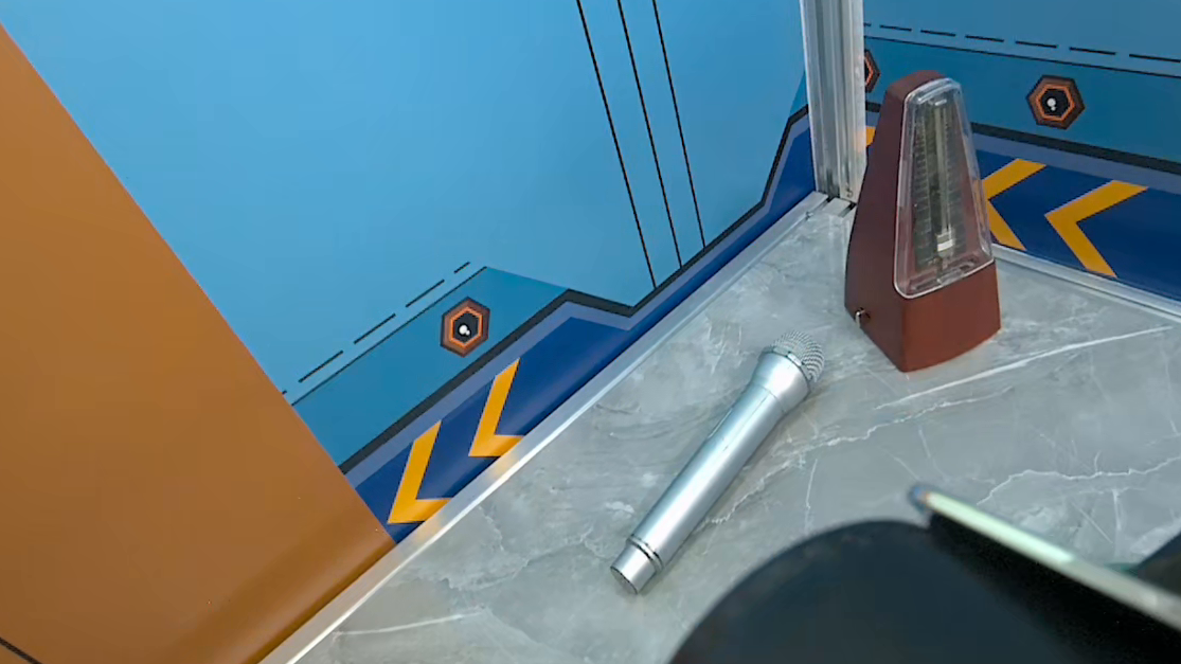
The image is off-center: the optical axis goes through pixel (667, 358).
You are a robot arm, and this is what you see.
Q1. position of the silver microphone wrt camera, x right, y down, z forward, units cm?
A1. (10.8, 0.7, 55.8)

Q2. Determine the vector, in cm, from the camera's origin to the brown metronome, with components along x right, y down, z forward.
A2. (20.8, -5.9, 54.5)

